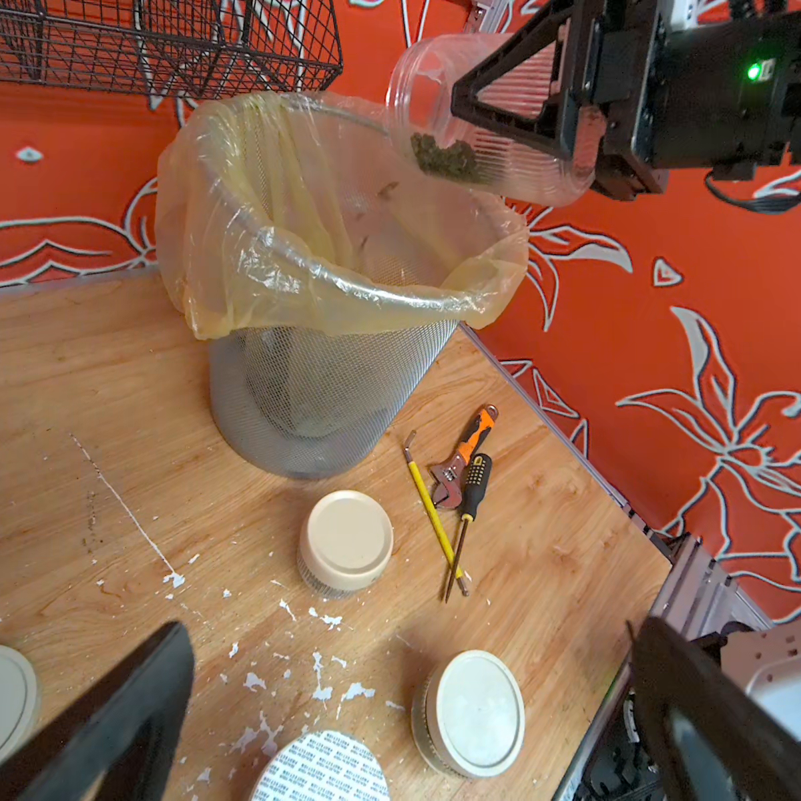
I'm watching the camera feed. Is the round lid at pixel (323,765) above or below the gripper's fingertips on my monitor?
Below.
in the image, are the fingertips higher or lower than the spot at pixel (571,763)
Higher.
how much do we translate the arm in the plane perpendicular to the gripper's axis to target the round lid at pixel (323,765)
Left by 5.1 cm, down by 22.1 cm.
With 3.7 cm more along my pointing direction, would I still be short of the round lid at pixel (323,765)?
Yes.
